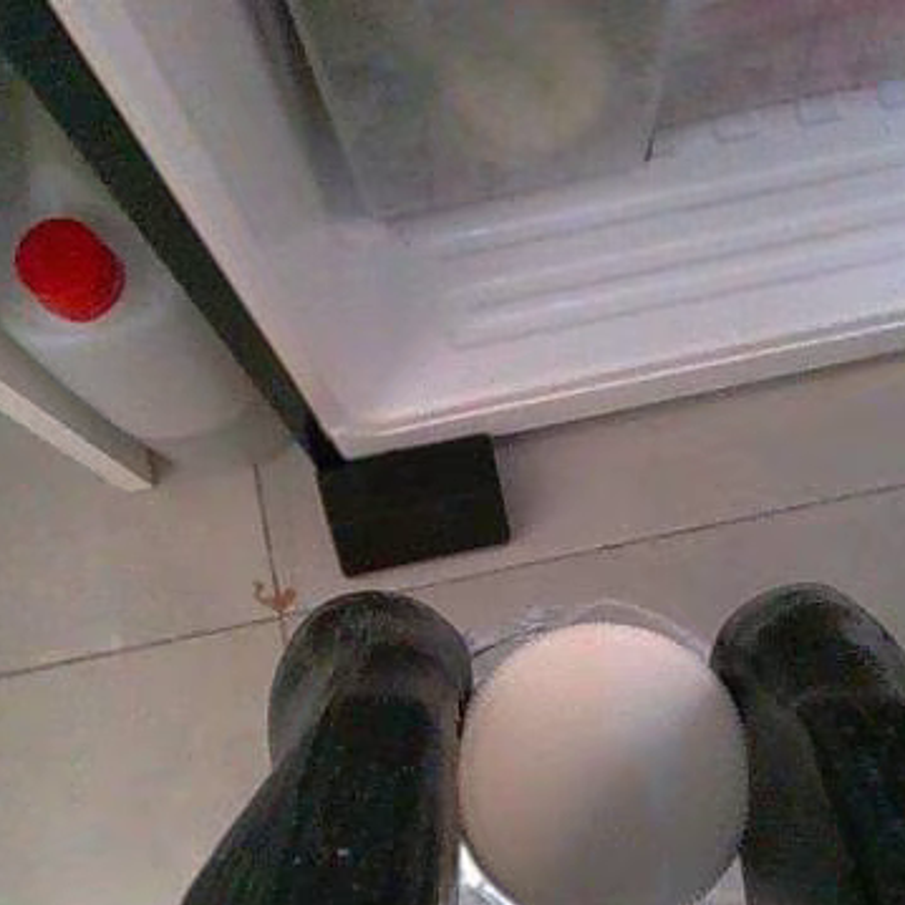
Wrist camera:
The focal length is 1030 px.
### For a two-finger grasp, how wide is the black block in centimetres?
6.8 centimetres.

### Distance of the black block from the lens in centimetres?
62.8 centimetres.

### checking depth order, the red cap at pixel 89,288 or the white cap at pixel 603,775 nearer the camera?
The white cap.

